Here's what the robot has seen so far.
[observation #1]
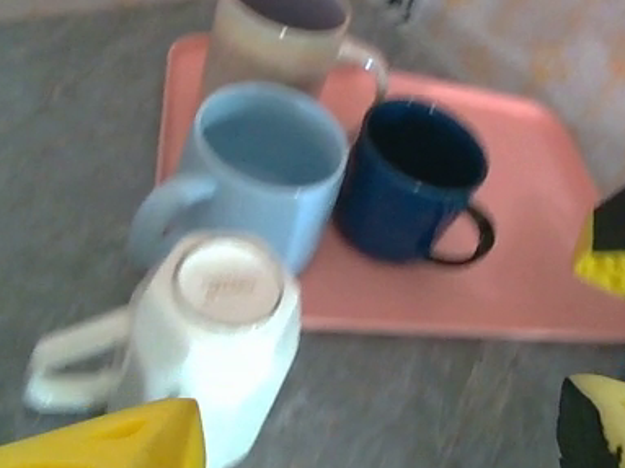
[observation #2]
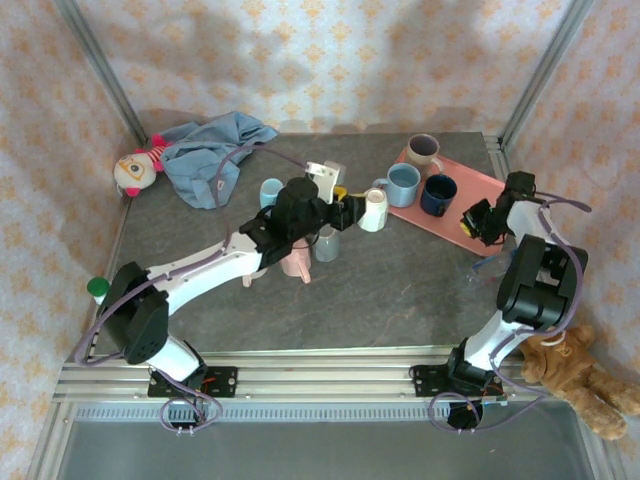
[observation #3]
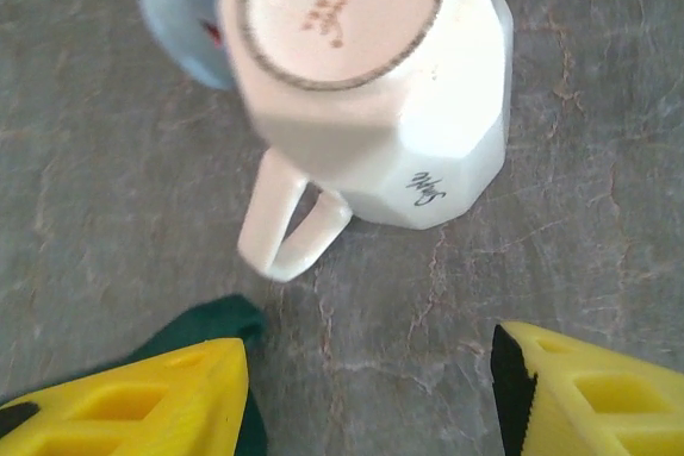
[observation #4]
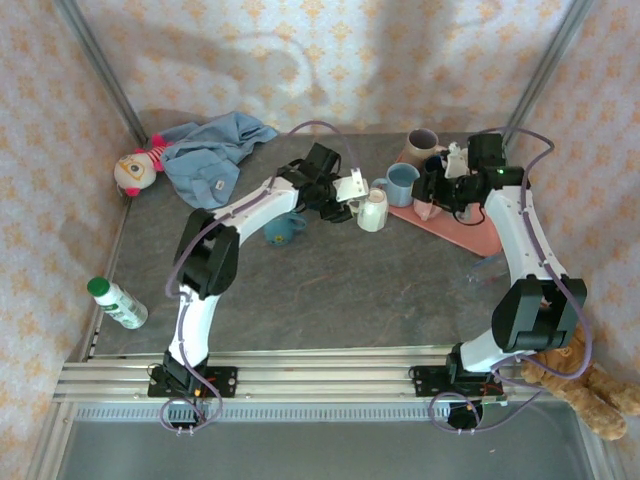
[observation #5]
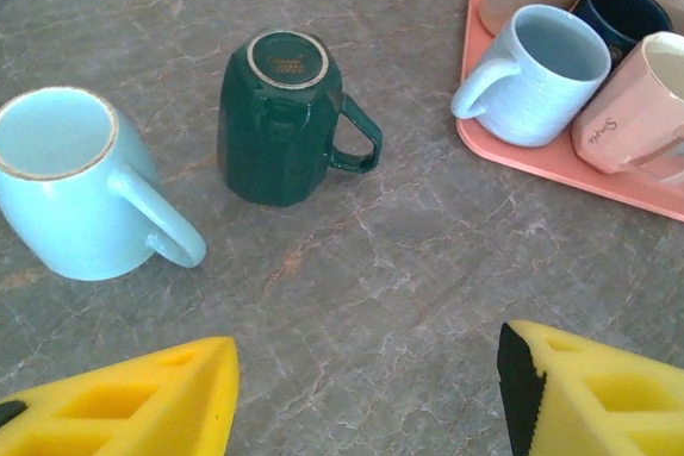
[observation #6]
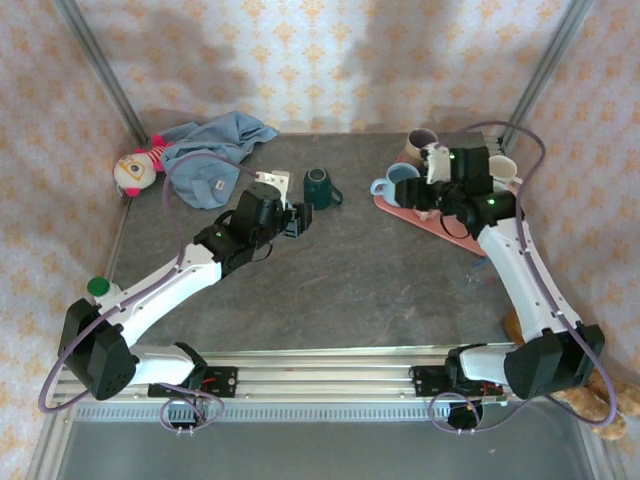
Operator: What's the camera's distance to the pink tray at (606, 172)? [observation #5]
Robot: 435 millimetres.
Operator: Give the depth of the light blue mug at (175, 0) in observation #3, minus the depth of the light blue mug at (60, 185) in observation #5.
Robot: -59 millimetres.
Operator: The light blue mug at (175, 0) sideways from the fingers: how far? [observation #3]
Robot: 65 millimetres left.
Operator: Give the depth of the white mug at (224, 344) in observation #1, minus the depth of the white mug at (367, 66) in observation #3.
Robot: 156 millimetres.
